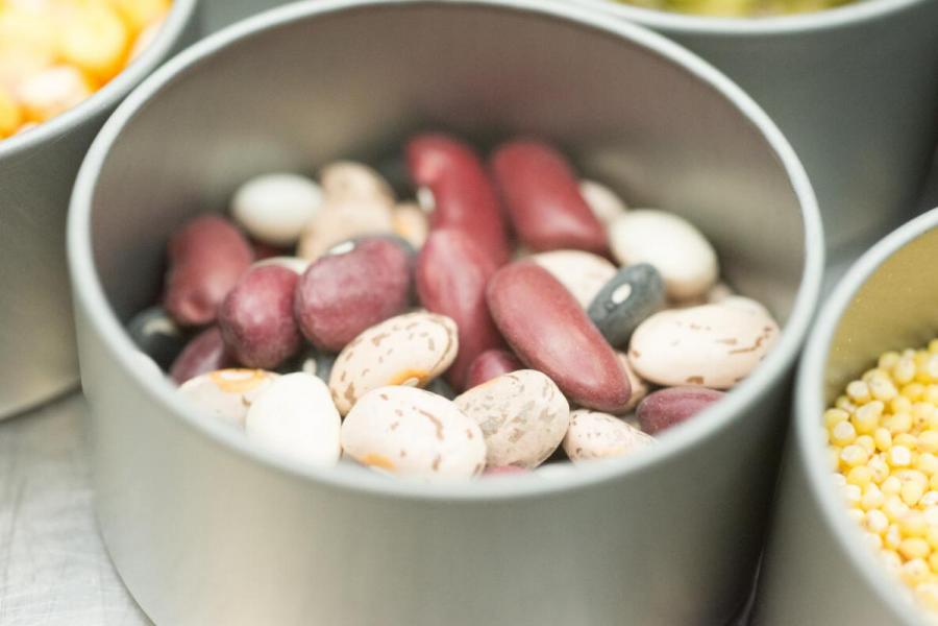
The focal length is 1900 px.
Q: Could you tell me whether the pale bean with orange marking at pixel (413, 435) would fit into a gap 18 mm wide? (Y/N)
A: Y
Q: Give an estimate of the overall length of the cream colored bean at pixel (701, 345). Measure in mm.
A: 14
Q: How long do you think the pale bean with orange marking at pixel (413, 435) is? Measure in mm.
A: 12
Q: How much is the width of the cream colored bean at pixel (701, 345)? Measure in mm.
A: 8
